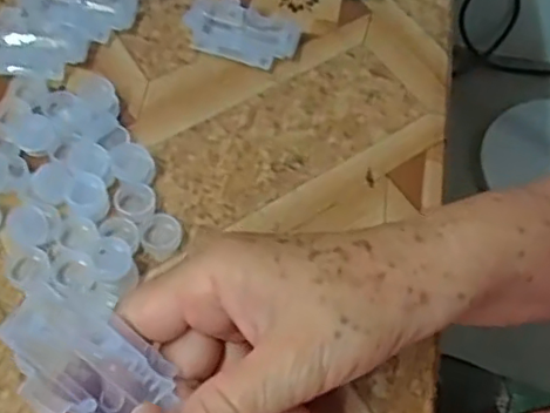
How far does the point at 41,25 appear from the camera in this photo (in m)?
0.430

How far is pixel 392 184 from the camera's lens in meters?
0.384

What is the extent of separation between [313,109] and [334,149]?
0.033 metres

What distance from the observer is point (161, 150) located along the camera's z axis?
38.8 centimetres

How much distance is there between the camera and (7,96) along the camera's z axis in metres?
0.394

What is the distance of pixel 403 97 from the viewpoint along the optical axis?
42.7 cm

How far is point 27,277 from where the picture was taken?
0.332 meters

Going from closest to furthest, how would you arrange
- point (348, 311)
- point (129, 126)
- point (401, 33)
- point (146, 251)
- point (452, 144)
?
point (348, 311), point (146, 251), point (129, 126), point (401, 33), point (452, 144)

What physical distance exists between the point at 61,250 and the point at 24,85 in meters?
0.119

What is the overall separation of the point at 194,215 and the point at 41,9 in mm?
182

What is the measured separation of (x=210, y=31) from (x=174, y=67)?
0.121 ft

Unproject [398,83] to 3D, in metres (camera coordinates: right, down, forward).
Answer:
(0.075, -0.075, 0.434)

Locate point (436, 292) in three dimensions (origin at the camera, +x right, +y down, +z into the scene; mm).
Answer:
(58, 31, 256)

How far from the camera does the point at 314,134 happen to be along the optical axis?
0.405 m

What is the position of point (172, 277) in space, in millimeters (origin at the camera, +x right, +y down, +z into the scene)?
(-38, 26, 259)

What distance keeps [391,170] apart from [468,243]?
12.6 cm

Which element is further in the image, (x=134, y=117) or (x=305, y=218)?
(x=134, y=117)

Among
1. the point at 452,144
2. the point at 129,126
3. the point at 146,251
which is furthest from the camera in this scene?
the point at 452,144

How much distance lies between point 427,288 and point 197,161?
0.171m

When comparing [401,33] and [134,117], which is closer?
[134,117]

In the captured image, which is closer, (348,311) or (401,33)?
(348,311)

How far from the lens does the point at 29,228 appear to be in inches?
13.51

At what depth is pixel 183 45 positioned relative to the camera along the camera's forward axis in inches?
17.33
